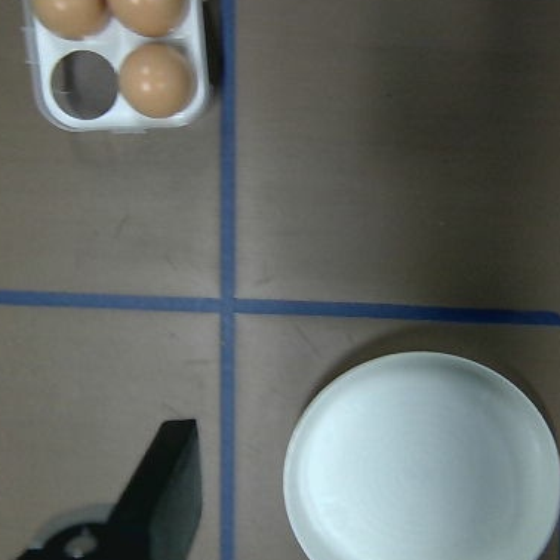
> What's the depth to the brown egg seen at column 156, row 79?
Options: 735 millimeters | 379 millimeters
379 millimeters
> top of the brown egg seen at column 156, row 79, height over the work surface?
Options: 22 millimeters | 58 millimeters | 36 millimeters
58 millimeters
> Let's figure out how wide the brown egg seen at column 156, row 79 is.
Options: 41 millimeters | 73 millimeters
41 millimeters
